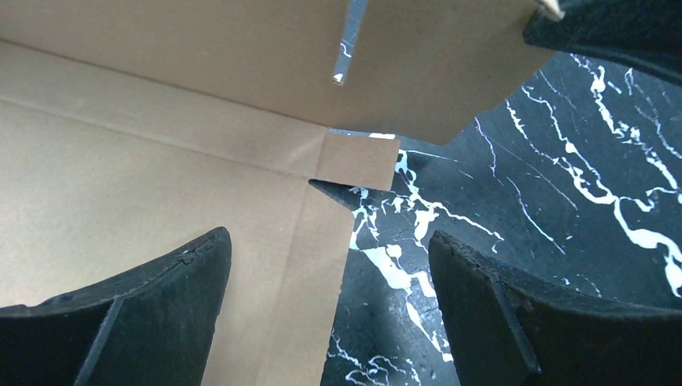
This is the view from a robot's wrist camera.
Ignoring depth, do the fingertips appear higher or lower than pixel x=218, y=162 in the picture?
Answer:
Lower
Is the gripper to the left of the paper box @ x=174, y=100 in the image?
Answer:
No
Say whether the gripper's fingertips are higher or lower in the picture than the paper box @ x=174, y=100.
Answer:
Lower
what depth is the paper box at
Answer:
Approximately 181 millimetres
